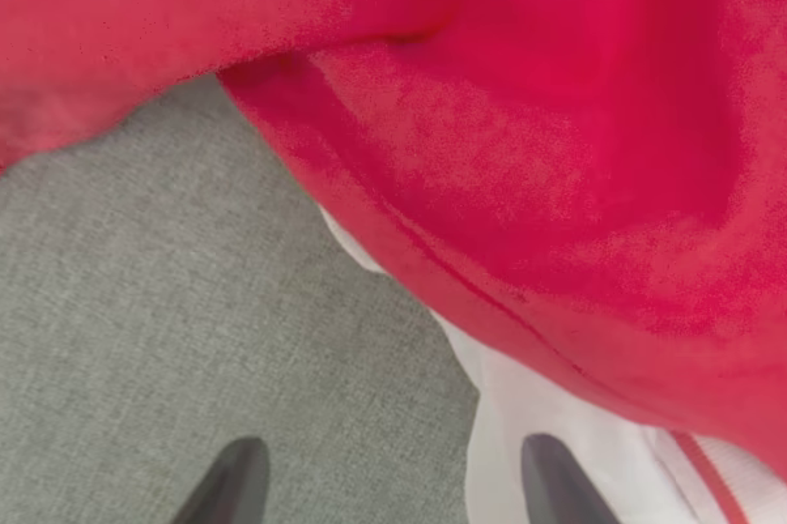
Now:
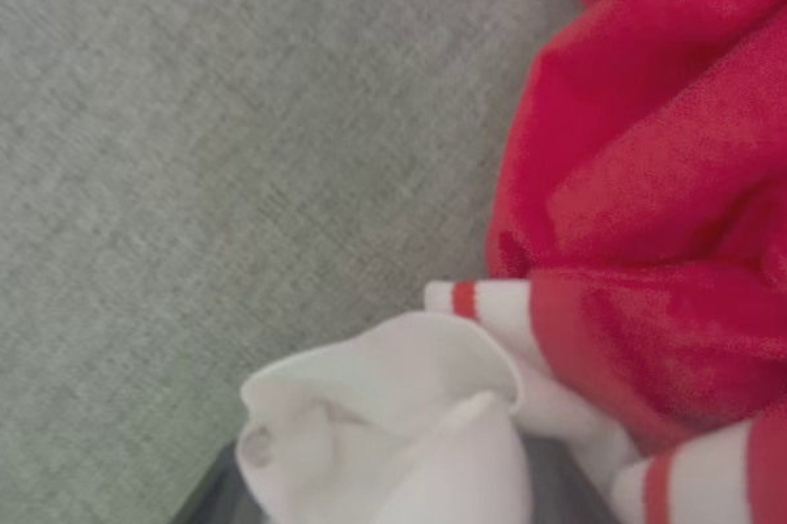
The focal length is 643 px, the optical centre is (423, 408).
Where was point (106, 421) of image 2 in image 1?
out of view
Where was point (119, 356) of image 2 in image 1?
out of view
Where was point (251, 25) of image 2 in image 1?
out of view
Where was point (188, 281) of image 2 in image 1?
out of view
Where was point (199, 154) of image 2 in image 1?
out of view
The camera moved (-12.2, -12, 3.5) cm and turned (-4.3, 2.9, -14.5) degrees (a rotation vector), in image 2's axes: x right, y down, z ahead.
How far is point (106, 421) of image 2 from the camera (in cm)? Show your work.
Match in image 1: out of view, so can't triangulate
Depth ≈ 11.4 cm
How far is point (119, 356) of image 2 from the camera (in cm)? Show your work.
Match in image 1: out of view, so can't triangulate
Depth ≈ 11.3 cm
